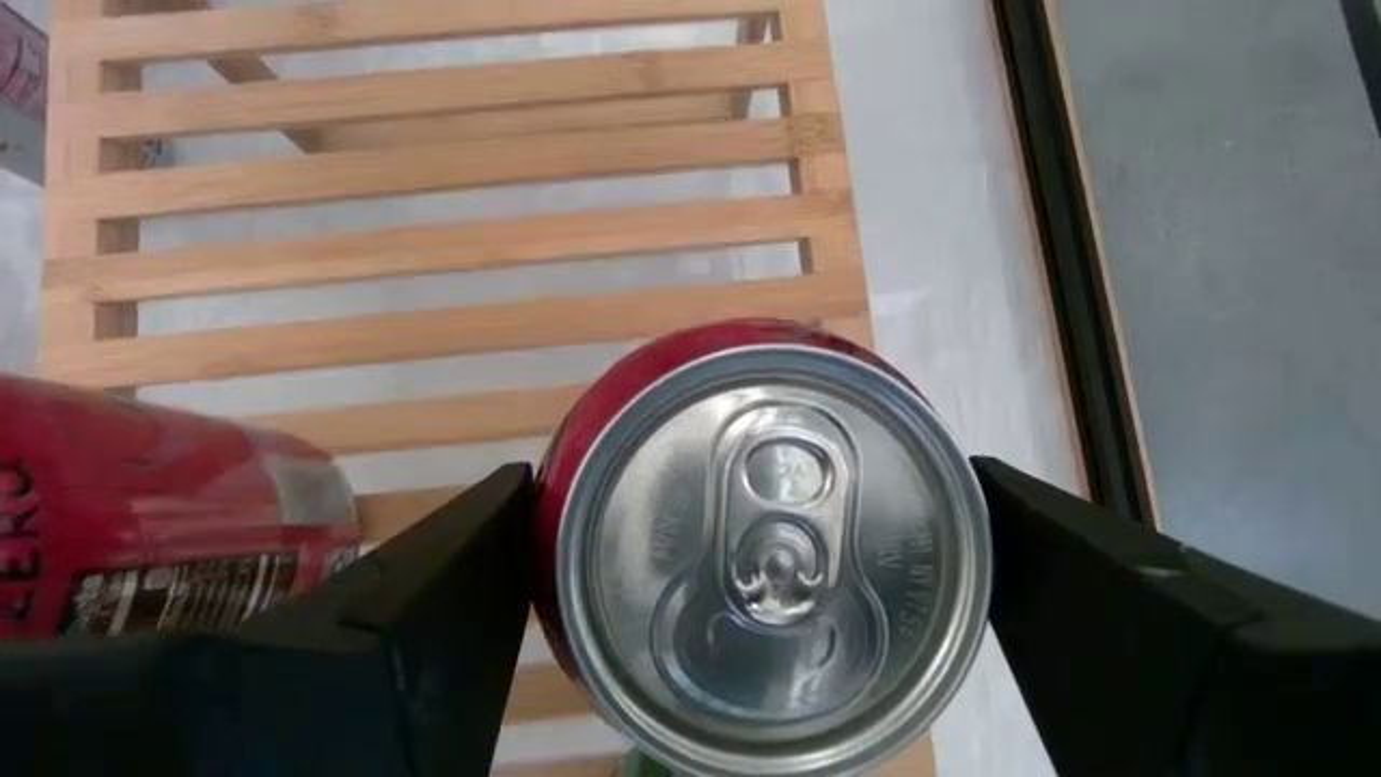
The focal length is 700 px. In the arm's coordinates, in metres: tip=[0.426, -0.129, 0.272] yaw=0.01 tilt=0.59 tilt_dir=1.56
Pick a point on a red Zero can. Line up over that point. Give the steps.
Red Zero can: pixel (180, 510)
Going straight down, the gripper lands at: (757, 510)
Gap right in the picture: about -0.100 m
Gap up in the picture: about -0.001 m
Picture right, in the arm's axes = (cos(yaw), sin(yaw)) = (cos(0.01), sin(0.01)) = (1.000, 0.010)
Picture up, in the arm's axes = (-sin(yaw), cos(yaw)) = (-0.010, 1.000)
Move = gap right * picture right + gap up * picture up = -0.100 * (1.000, 0.010) + (-0.001) * (-0.010, 1.000) = (-0.100, -0.002) m
Target = tip + move = (0.426, -0.129) + (-0.100, -0.002) = (0.326, -0.131) m
Length of the move = sqrt((-0.100)^2 + (-0.002)^2) = 0.100 m
Lined up before moving (within 0.02 m)? 0.100 >= 0.02, so no
